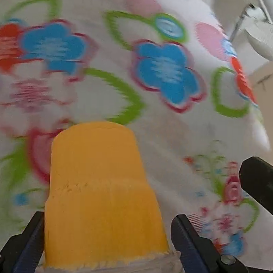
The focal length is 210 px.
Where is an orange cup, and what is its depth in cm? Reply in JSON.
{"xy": [103, 202], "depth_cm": 9.2}
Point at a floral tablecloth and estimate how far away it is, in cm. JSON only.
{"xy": [45, 65], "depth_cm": 16.7}
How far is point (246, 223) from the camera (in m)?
0.181
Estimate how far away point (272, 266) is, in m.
0.182
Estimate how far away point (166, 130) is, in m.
0.178
